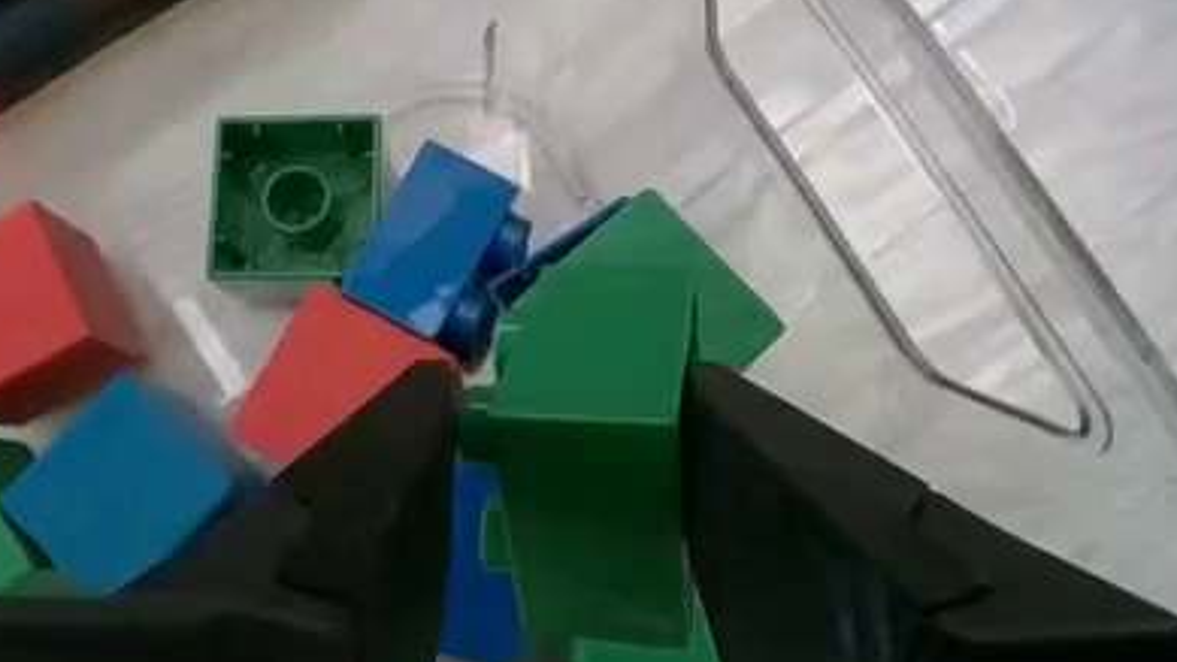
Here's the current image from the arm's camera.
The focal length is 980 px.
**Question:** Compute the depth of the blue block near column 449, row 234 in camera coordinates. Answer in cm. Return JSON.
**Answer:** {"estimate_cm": 17.4}

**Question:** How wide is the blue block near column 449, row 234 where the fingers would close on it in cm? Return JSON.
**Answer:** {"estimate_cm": 2.2}

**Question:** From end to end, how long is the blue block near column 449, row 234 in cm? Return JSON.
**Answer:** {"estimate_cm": 3.1}

